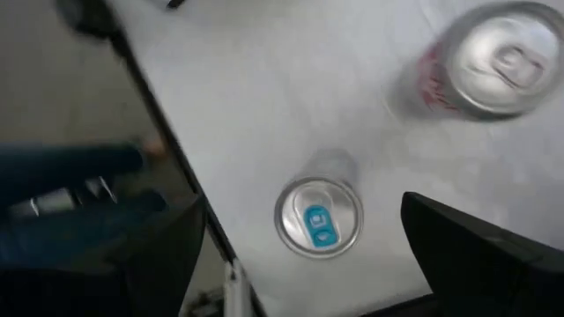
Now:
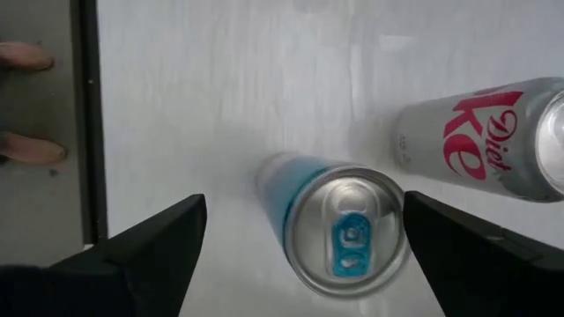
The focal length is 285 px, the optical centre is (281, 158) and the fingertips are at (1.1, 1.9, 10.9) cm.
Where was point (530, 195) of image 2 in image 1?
[476, 115]
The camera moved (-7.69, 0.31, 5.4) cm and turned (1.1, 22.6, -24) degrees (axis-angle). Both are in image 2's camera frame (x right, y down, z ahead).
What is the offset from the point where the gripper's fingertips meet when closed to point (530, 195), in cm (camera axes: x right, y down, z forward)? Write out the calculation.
Match in image 1: (476, 115)
Lens distortion: small
With the camera's turn undone = (476, 115) rotated by (-1.1, -22.6, 24) degrees = (342, 176)
Shift in x = 342 − 530 = -188 px
Pixels from centre = 342 − 281 = 61 px
Depth = (focal length × move right − pixels from centre × move ahead) / shift = (285 × (-7.69) − 61 × 5.4) / (-188) = (-2191.65 − 329.4) / (-188) = -2521.05 / (-188) = 13.4 cm
Right of the camera ≈ 11.9 cm
Down from the camera ≈ 1.7 cm
Offset = (right, down, depth) − fingertips = (11.9, 1.7, 13.4) − (1.1, 1.9, 10.9) = (10.8, -0.2, 2.5) cm
If I closed now, would that point be between the fingertips? no
